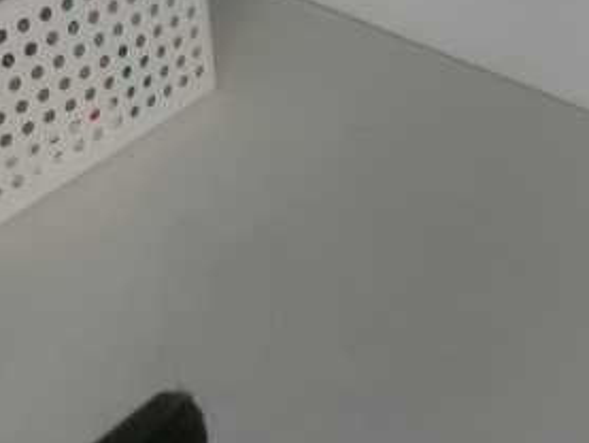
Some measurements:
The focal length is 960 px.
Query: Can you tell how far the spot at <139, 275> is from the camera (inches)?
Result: 23.4 in
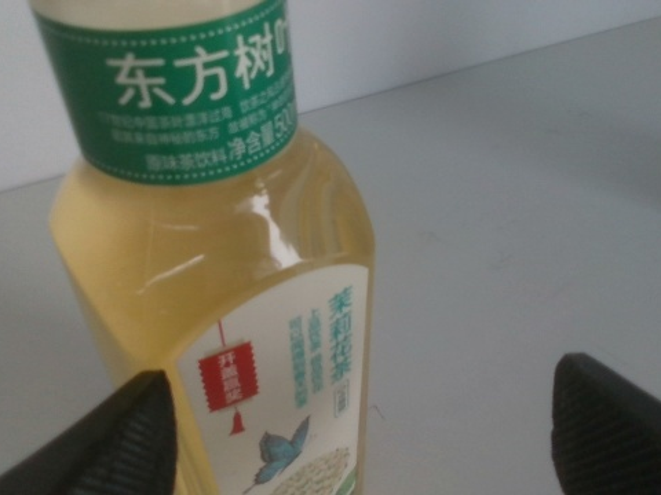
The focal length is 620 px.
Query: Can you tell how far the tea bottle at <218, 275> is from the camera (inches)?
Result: 5.2 in
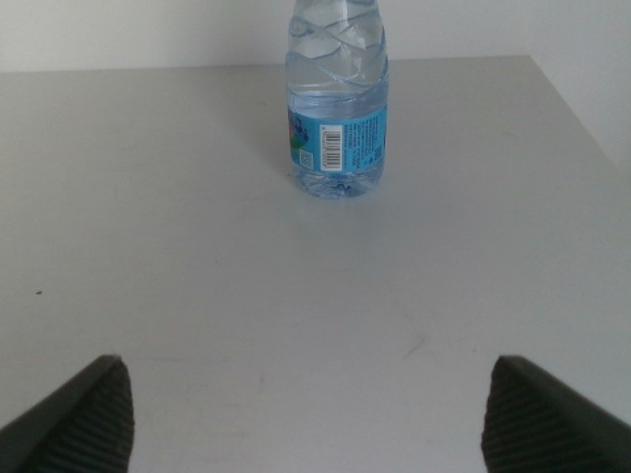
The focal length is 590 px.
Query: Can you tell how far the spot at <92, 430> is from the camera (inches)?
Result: 3.7 in
